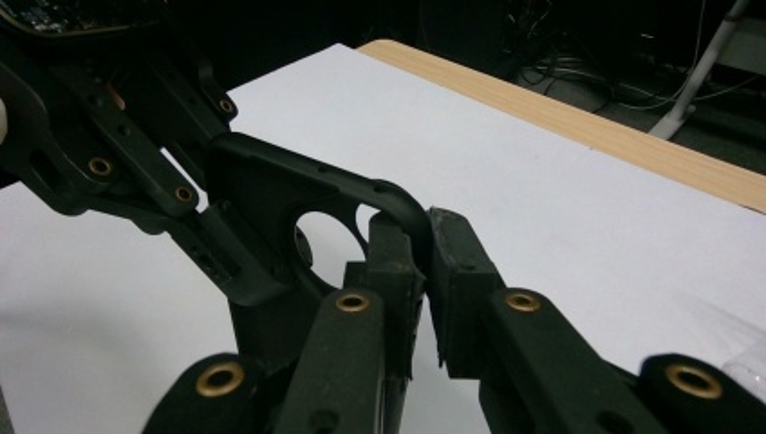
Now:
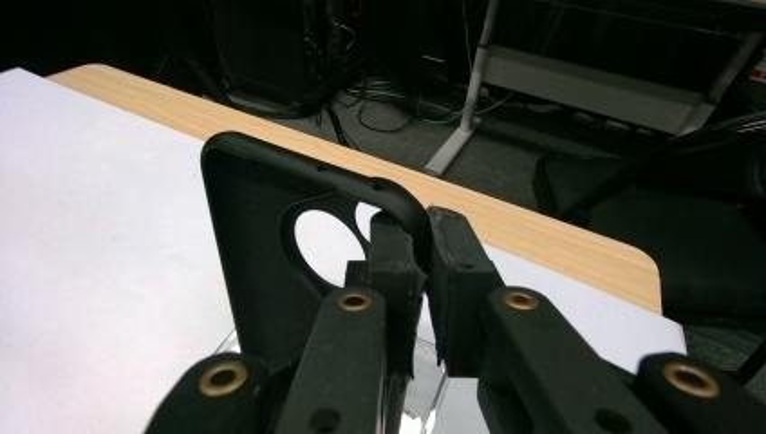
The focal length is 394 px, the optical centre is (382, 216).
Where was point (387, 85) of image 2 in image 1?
[576, 63]
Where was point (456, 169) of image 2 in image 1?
hidden
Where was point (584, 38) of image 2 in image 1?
out of view
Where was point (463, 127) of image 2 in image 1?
[674, 115]
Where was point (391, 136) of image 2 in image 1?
hidden
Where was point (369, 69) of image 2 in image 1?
[559, 44]
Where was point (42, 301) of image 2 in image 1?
hidden
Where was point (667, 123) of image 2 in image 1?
out of view
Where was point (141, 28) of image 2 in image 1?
[355, 0]
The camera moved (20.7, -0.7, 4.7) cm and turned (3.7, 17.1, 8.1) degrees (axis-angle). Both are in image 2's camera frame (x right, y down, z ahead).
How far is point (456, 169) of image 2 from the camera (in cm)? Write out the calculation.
Match in image 1: hidden, so can't triangulate
Depth by eye ≈ 154.0 cm
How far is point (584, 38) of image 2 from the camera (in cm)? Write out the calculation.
Match in image 1: out of view, so can't triangulate
Depth by eye ≈ 141.4 cm
